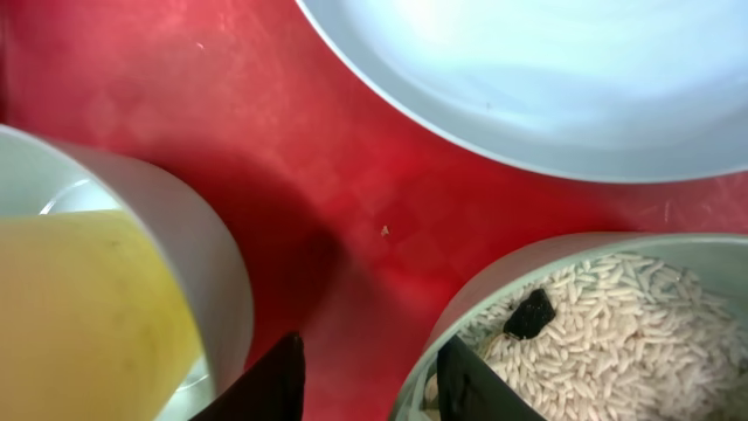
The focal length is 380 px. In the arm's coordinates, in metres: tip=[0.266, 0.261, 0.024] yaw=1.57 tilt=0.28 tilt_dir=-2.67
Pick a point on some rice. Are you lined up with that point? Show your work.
Rice: pixel (637, 356)
Where the gripper would land: (383, 295)
Offset right in the picture ≈ 0.080 m
Offset up in the picture ≈ -0.014 m
Picture right, in the arm's axes = (cos(yaw), sin(yaw)) = (cos(1.57), sin(1.57)) = (0.001, 1.000)
Picture up, in the arm's axes = (-sin(yaw), cos(yaw)) = (-1.000, 0.001)
Move = offset right · picture right + offset up · picture up = 0.080 · (0.001, 1.000) + (-0.014) · (-1.000, 0.001) = (0.014, 0.080) m
Goal = tip + move = (0.266, 0.261) + (0.014, 0.080) = (0.280, 0.341) m
Distance to move = √(0.014² + 0.080²) = 0.081 m
Lined up (within 0.02 m)? 0.081 ≥ 0.02, so no
